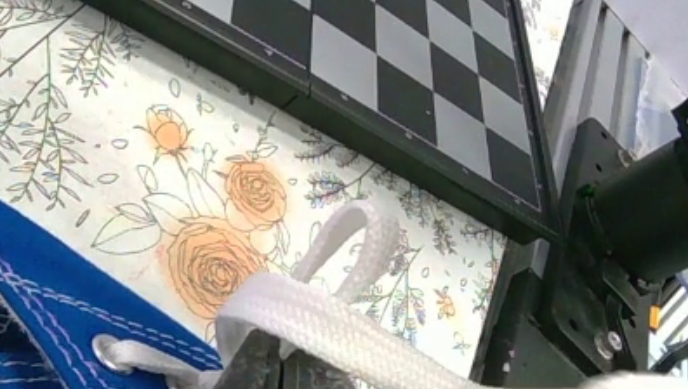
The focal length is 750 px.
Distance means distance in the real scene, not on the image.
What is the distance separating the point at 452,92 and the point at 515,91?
0.06 meters

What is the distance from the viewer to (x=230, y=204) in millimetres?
265

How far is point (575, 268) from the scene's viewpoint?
38.0cm

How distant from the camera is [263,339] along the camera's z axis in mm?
128

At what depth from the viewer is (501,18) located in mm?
455

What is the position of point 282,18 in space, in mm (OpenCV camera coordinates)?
(-25, -70, 306)

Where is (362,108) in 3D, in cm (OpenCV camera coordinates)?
(0.7, -3.5, 31.3)

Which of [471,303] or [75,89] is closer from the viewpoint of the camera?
[75,89]

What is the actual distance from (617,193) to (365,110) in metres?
0.16

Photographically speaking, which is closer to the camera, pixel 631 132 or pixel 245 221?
pixel 245 221

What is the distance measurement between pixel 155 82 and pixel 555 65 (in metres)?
0.34

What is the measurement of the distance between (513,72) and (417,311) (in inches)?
7.18

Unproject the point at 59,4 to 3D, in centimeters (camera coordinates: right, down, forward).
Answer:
(-9.9, -6.6, 26.0)

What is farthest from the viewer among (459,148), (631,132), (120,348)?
(631,132)

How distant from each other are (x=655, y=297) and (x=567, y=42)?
234 mm

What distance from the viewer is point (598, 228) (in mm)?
398

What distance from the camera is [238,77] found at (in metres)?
0.29

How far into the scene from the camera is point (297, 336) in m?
0.11

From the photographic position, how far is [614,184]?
15.87 inches

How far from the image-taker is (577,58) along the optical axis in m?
0.56

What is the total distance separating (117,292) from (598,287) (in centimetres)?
28.9

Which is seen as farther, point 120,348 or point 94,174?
point 94,174

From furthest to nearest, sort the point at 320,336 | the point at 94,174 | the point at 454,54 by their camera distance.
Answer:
the point at 454,54, the point at 94,174, the point at 320,336
